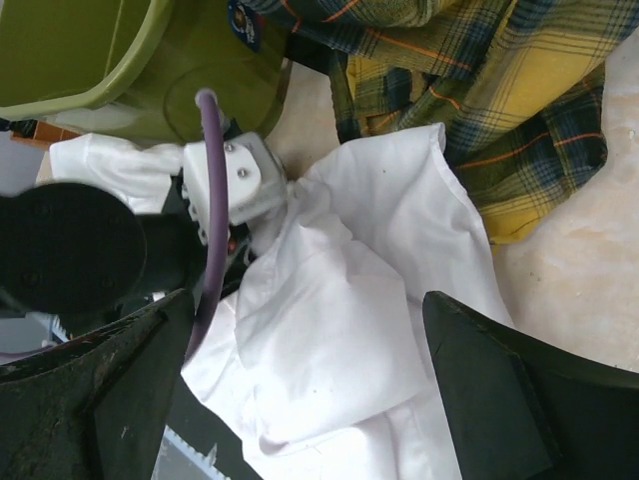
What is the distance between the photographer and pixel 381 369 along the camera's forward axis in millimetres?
249

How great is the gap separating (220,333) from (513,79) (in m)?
0.313

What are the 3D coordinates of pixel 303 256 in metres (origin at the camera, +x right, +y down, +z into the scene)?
(-0.011, 0.008, 0.255)

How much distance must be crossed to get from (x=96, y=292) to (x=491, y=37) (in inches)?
10.04

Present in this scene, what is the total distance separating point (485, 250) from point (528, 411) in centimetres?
18.2

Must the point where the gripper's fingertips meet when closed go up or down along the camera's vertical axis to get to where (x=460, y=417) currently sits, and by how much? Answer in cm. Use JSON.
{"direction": "down", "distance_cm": 3.0}

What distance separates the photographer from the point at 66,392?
0.071m

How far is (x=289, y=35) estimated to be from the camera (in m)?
0.397

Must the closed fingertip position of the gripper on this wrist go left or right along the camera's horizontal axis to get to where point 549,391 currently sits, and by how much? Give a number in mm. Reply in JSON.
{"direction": "right", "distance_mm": 46}

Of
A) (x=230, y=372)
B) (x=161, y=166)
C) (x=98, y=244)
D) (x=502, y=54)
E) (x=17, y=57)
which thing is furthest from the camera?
(x=17, y=57)

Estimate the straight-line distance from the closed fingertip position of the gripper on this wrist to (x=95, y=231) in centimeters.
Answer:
10.1

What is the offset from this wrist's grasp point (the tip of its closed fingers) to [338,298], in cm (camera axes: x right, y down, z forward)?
(1.6, 1.3, 8.7)

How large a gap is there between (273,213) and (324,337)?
0.103 metres

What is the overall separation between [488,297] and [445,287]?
0.087 feet

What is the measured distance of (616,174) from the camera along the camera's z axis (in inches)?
9.92

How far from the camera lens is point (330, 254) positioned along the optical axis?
0.786 feet

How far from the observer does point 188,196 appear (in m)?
0.270

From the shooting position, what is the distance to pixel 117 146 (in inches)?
12.68

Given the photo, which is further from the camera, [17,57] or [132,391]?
[17,57]

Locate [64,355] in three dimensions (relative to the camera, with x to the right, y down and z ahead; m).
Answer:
(-0.055, 0.024, 0.083)

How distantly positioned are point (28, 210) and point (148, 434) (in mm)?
107

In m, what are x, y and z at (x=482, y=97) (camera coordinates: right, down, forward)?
(0.102, -0.091, 0.243)

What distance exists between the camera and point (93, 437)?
7.9 cm

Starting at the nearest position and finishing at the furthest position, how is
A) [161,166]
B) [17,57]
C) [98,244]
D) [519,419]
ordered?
1. [519,419]
2. [98,244]
3. [161,166]
4. [17,57]

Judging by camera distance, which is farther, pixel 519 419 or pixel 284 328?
pixel 284 328

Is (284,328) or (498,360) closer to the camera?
(498,360)

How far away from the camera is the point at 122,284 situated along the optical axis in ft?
0.581
